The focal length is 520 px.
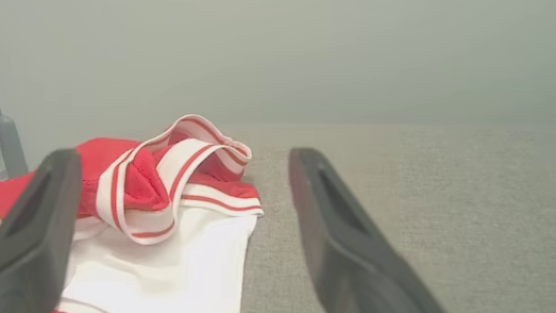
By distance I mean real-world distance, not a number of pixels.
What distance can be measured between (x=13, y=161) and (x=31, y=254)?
99.5 cm

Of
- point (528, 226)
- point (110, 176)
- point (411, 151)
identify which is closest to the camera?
point (110, 176)

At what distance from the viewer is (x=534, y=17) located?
72.2 centimetres

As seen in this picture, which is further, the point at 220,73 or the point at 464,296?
the point at 220,73

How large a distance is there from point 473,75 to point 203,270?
581mm

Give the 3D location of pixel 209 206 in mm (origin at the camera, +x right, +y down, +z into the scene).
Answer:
(-46, 33, 346)

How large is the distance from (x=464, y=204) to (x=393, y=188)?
4.8cm

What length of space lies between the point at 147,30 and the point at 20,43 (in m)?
0.237

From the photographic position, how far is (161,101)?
0.850 meters

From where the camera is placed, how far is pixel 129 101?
2.812 feet

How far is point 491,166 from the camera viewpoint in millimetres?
424

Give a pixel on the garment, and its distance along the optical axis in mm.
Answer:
[152, 231], 300 mm

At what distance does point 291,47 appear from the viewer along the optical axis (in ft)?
2.559

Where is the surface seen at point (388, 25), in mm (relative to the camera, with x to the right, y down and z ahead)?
(150, -181, 747)

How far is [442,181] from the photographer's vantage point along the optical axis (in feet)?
1.324

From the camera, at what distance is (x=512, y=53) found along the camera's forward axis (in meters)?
0.748

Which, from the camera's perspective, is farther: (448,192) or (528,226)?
(448,192)

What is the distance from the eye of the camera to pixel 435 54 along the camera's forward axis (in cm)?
76.1
